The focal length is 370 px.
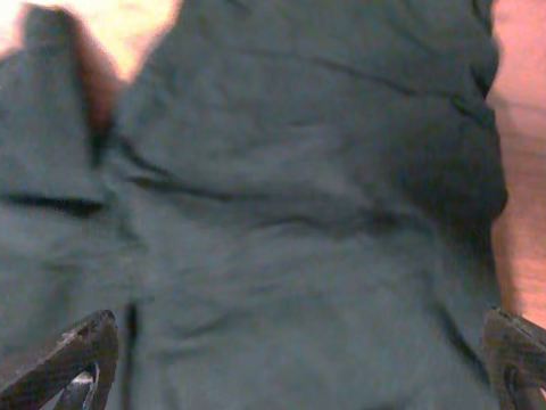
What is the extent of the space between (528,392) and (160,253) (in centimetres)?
26.0

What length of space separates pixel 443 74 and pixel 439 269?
0.128 m

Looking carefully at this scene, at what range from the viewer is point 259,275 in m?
0.258

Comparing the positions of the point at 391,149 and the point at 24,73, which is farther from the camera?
the point at 24,73

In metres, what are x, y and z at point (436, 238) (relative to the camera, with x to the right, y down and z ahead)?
(0.100, 0.021, 0.220)

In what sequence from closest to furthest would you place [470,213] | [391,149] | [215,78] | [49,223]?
[470,213] → [391,149] → [215,78] → [49,223]

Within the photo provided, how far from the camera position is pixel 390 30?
0.258 metres

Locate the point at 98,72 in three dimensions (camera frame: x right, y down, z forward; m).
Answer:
(-0.165, -0.126, 0.359)

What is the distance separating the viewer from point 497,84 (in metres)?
0.224

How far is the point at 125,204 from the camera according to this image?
1.030ft

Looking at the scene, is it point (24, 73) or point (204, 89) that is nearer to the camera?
point (204, 89)

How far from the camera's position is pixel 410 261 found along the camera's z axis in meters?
0.223

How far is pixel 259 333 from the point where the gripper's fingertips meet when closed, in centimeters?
16.4

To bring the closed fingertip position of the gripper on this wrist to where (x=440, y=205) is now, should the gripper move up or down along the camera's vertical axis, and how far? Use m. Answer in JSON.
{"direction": "up", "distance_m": 0.034}

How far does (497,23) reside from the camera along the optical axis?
0.761ft

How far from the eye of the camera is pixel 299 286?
24.6cm

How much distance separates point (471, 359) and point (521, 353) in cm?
15.3

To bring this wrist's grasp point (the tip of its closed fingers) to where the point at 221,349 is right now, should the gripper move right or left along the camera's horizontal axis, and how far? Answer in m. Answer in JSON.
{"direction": "left", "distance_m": 0.041}

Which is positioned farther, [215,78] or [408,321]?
[215,78]

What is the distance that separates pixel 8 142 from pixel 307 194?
12.60 inches

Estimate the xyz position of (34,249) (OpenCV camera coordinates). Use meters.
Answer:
(-0.212, 0.040, 0.341)

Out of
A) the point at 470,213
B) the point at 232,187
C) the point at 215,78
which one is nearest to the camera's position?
the point at 470,213

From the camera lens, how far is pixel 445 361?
0.205 m

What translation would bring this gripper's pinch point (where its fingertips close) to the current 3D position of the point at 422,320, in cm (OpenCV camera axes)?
(8.3, 3.4, 11.9)

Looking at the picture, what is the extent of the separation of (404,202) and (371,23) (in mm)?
136

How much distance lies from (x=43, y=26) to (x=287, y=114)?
308mm

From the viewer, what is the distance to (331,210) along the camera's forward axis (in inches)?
9.76
